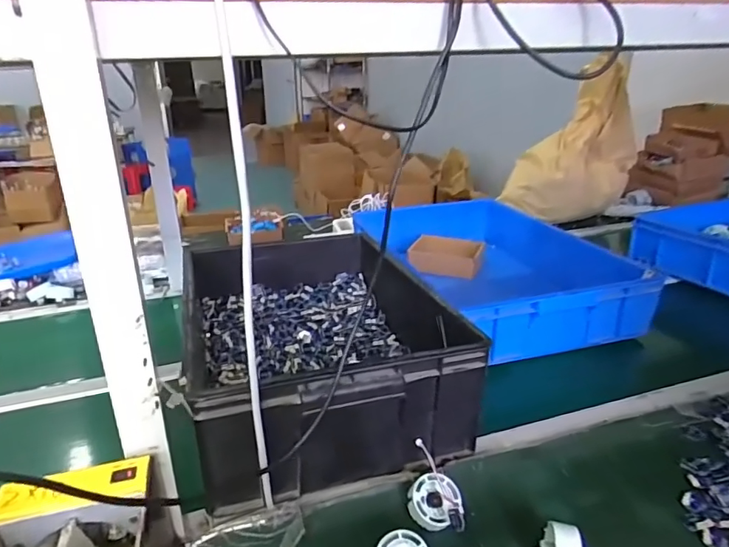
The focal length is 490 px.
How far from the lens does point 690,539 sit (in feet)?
1.813

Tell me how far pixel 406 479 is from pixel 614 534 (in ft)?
0.733

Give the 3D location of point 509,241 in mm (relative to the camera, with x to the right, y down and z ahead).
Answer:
(385, -86, 1336)

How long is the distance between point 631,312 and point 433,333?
0.432 meters

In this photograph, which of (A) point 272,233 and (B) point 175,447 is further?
(A) point 272,233

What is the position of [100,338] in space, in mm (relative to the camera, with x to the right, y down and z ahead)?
(-228, 56, 416)

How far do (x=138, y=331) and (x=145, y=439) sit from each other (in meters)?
0.113

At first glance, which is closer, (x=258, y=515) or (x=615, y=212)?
(x=258, y=515)

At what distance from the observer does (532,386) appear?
175.2 cm

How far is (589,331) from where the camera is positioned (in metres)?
0.920

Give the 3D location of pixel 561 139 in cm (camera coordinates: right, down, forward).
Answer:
(62.9, -42.9, 160.5)

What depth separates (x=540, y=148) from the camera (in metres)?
1.664

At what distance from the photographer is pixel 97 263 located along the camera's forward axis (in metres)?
0.394

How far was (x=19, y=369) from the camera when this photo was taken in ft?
3.343

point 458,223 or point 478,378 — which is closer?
point 478,378

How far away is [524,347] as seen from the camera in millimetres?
891

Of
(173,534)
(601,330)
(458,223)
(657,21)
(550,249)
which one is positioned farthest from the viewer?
(458,223)

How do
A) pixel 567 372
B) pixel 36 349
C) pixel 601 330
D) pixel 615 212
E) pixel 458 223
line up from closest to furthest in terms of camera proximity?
pixel 601 330, pixel 36 349, pixel 458 223, pixel 567 372, pixel 615 212

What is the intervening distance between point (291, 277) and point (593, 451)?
1.910 feet

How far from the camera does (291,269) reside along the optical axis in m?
0.958

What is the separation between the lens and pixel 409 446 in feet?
1.961

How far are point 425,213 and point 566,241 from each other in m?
0.412

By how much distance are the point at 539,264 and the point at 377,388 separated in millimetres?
860
